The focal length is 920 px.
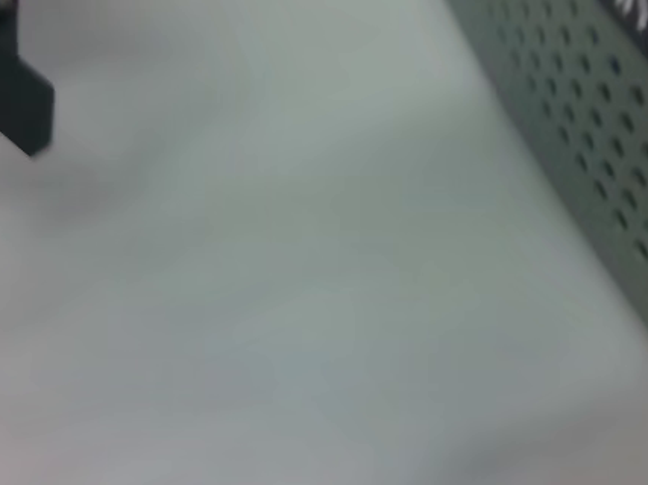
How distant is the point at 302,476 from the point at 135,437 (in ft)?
0.168

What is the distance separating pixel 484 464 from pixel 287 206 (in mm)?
105

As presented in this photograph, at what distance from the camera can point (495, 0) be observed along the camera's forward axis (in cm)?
28.2

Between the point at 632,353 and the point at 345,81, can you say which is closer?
the point at 632,353

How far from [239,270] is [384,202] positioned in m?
0.053

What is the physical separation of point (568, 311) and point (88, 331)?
14.9cm

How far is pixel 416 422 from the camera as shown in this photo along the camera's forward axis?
0.268 m

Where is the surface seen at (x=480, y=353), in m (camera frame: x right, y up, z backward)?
(0.047, -0.034, -0.276)

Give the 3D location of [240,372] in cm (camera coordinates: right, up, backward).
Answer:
(-2.5, -4.0, -27.9)

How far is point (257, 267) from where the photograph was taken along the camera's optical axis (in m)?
0.296

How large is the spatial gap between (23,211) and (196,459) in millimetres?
109

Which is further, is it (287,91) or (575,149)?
(287,91)

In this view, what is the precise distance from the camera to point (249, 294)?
291 mm

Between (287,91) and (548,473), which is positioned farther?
(287,91)

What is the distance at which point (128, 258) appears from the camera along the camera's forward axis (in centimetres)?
30.1

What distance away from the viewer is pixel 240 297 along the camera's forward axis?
29.1 cm

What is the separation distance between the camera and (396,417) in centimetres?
26.9

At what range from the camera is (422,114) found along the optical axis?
32.1cm

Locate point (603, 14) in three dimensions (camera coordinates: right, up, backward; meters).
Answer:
(0.066, 0.054, -0.219)

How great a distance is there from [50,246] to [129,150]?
44mm

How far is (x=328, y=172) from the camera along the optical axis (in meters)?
0.312
